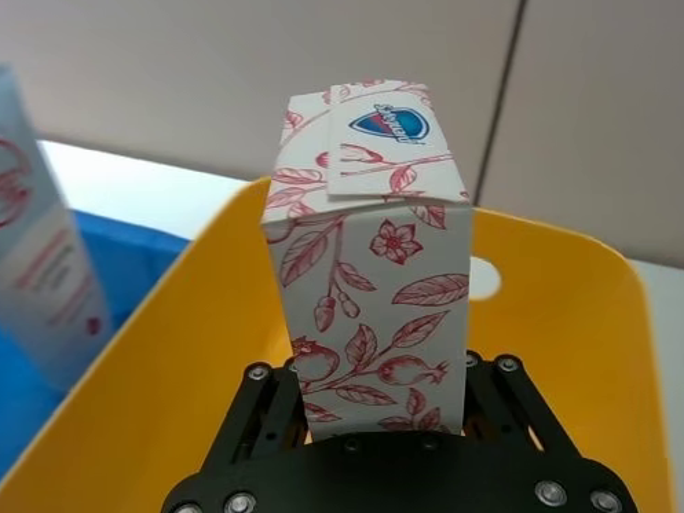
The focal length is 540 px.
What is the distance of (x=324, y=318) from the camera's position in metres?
0.11

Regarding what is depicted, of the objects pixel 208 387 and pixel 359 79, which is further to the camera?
pixel 359 79

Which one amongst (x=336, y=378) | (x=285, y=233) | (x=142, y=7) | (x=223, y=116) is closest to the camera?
(x=285, y=233)

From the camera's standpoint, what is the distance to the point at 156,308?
22.7cm

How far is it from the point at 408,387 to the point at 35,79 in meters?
0.48

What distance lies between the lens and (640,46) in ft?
1.05

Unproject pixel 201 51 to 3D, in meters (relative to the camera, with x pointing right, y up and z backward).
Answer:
(-0.105, 0.153, -0.407)

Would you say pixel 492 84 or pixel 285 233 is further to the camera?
pixel 492 84

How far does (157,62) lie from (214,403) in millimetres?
279

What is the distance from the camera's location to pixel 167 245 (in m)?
0.29

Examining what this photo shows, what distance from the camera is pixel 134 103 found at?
45.7 centimetres

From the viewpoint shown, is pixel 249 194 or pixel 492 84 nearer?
pixel 249 194

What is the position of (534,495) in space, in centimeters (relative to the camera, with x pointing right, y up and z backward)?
(3.7, -4.6, -10.2)

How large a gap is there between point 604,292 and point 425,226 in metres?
0.16

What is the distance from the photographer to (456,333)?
0.11m

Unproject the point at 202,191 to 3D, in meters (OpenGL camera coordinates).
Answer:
(-0.113, 0.053, -0.446)

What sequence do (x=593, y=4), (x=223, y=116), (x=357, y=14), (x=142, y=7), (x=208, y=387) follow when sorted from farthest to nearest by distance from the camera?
1. (x=223, y=116)
2. (x=142, y=7)
3. (x=357, y=14)
4. (x=593, y=4)
5. (x=208, y=387)

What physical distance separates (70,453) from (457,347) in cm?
15.4

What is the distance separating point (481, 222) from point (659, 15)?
7.65 inches

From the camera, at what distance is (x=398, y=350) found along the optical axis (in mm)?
111

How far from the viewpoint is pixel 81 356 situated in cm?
29.2

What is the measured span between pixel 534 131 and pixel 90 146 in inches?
15.35

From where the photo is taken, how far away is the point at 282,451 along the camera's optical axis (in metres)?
0.12
